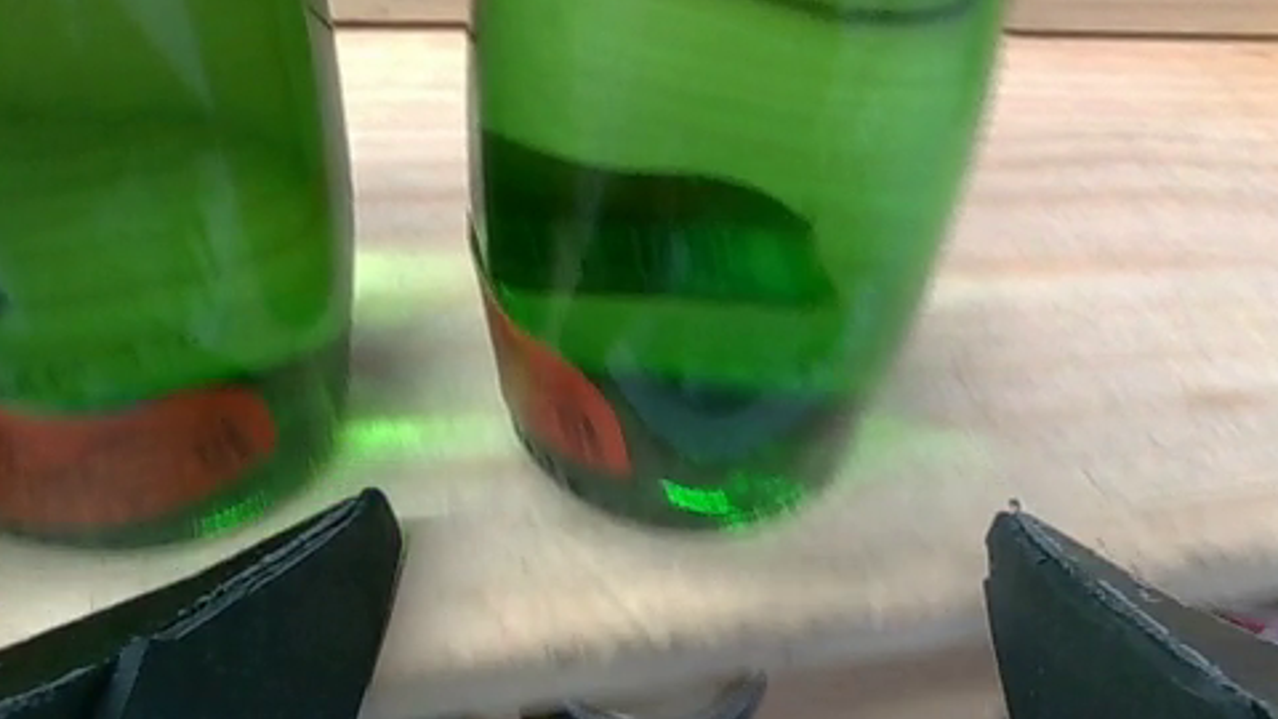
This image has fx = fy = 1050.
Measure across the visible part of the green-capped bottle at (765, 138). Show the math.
Physical span: about 6.2 cm
Edges: (474, 126), (969, 148)
Span in the image = sqrt((969 - 474)^2 + (148 - 126)^2) = 495 px
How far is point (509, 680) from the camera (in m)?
0.151
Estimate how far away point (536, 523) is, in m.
0.161
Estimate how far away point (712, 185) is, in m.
0.121
